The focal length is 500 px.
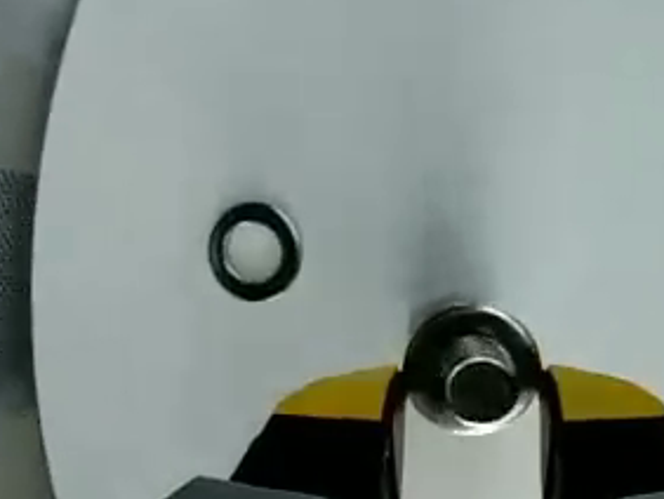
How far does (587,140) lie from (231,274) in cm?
14.4

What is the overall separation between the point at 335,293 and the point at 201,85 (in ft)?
0.32

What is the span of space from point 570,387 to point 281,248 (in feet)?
0.38

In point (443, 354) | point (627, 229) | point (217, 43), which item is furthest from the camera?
point (217, 43)

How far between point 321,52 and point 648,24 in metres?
0.14

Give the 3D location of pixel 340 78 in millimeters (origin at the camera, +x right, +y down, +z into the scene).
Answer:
(2, -64, 180)

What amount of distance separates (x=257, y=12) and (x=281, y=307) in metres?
0.12

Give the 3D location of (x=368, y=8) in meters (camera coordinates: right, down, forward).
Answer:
(0.012, -0.093, 0.178)

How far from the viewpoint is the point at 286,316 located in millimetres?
184

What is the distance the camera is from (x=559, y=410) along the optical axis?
8.6cm

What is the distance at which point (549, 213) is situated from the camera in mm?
170

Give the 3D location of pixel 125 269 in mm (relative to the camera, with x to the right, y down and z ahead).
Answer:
(-86, 11, 194)

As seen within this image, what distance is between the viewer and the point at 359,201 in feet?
0.59

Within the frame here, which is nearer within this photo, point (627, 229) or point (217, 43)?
point (627, 229)

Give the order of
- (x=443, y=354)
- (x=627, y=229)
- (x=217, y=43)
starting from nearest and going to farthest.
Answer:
(x=443, y=354), (x=627, y=229), (x=217, y=43)

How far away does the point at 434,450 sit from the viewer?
0.582 ft

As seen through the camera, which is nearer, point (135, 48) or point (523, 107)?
point (523, 107)

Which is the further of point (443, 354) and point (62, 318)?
point (62, 318)

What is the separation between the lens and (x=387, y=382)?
10.6 cm

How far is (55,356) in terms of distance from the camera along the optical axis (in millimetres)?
202

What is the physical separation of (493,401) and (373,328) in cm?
7.5

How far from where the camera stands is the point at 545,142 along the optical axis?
16.9 centimetres

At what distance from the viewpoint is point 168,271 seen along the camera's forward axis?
7.53 inches
